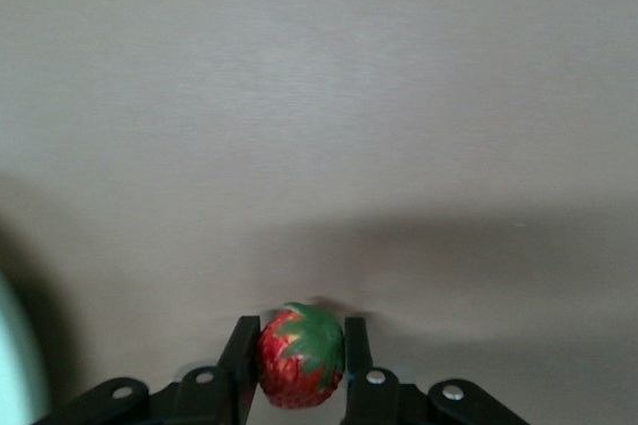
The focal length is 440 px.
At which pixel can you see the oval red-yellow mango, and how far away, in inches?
not in this picture
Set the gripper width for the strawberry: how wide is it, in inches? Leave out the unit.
1.1
